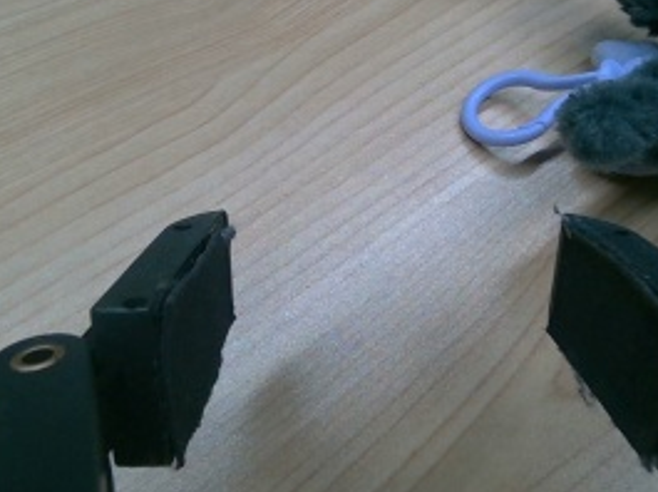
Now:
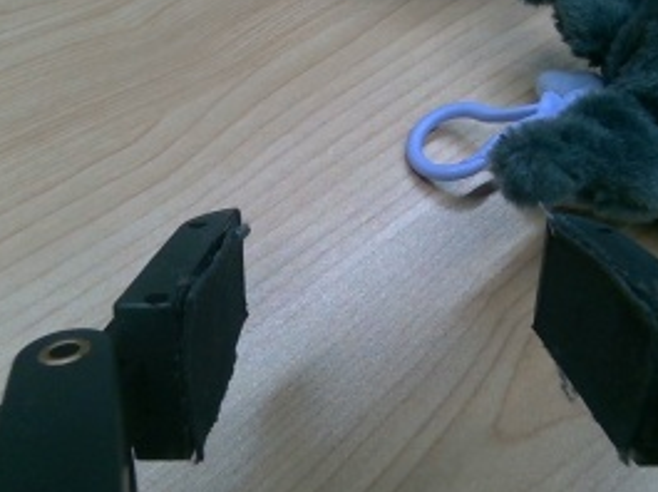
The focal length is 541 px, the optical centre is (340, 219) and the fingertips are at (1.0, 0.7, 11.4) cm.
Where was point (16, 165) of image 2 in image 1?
[76, 125]
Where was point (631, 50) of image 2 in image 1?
out of view
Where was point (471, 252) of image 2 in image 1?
[528, 216]
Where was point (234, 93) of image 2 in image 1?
[288, 59]
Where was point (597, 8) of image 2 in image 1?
out of view
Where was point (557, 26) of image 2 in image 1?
out of view
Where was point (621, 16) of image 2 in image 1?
out of view
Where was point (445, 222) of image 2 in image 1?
[501, 187]
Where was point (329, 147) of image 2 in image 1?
[383, 113]
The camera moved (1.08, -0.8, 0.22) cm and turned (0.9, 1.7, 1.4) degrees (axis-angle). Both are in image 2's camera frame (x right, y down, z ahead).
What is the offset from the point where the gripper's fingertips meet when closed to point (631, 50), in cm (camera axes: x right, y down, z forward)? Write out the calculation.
In image 1: out of view, so can't triangulate
Estimated depth ≈ 12.9 cm
Right of the camera = (x - centre x) · depth / focal length = (631 - 340) · 12.9 / 541 = 6.9 cm
Down from the camera = (y - centre y) · depth / focal length = (50 - 219) · 12.9 / 541 = -4.0 cm
Offset = (right, down, depth) - fingertips = (6.9, -4.0, 12.9) - (1.0, 0.7, 11.4) = (5.9, -4.7, 1.5) cm
Between the fingers? no
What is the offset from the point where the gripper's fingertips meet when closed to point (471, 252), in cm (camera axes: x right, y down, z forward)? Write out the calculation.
In image 1: (528, 216)
Lens distortion: small
Corrected for the turn = (528, 216) rotated by (-0.9, -1.7, -1.4) degrees = (510, 220)
Parallax in x = 510 - 471 = 39 px
Pixels from centre = 510 - 340 = 170 px
Depth = (focal length · move right - pixels from centre · move ahead) / parallax = (541 · 1.08 - 170 · 0.22) / 39 = (584.28 - 37.4) / 39 = 546.88 / 39 = 14.0 cm
Right of the camera = (x - centre x) · depth / focal length = (471 - 340) · 14.0 / 541 = 3.4 cm
Down from the camera = (y - centre y) · depth / focal length = (252 - 219) · 14.0 / 541 = 0.9 cm
Offset = (right, down, depth) - fingertips = (3.4, 0.9, 14.0) - (1.0, 0.7, 11.4) = (2.4, 0.2, 2.6) cm
Between the fingers? no
